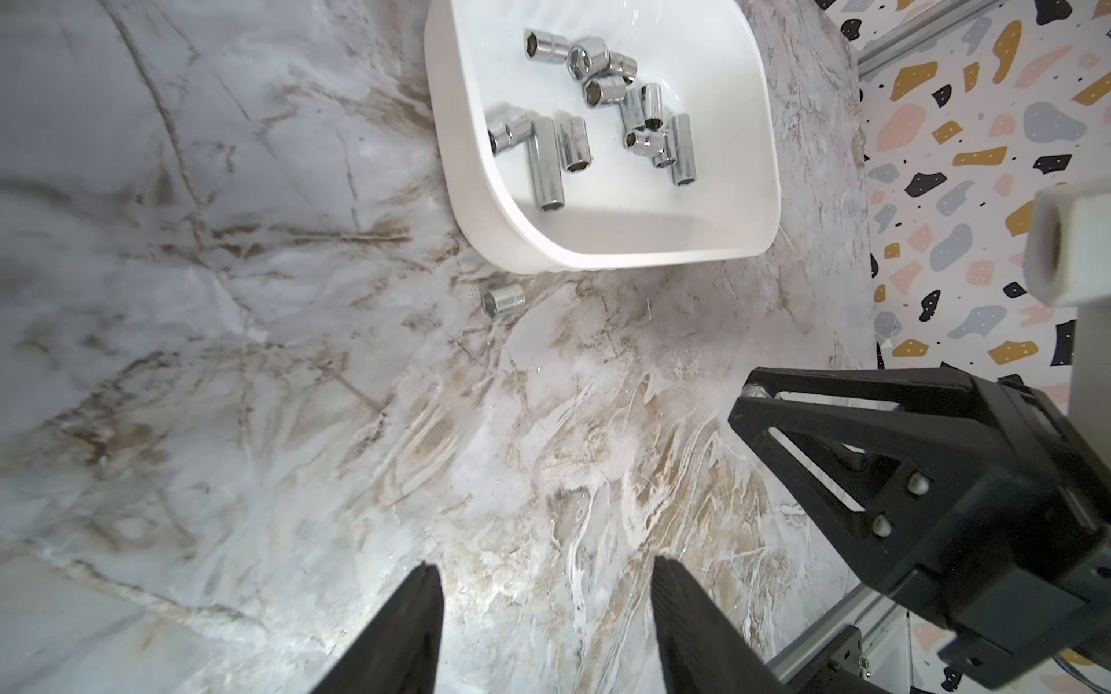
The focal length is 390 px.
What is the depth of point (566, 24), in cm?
23.9
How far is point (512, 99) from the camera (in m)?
0.230
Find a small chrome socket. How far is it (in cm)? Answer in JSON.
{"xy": [545, 47], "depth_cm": 23.6}
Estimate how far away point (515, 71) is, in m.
0.232
